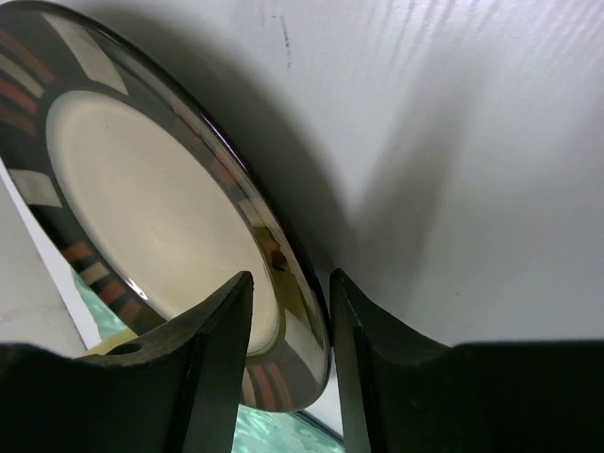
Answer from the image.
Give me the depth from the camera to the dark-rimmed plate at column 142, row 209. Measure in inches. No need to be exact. The camera is 8 in from the dark-rimmed plate at column 142, row 209.
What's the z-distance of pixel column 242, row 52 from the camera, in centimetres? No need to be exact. The depth is 12 cm.
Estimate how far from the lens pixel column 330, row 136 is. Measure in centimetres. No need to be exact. Estimated at 12 cm.
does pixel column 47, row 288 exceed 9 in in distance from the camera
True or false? true
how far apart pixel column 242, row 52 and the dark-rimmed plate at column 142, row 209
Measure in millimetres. Estimated: 109 mm.
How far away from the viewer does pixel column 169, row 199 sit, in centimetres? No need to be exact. I'd say 17 cm.
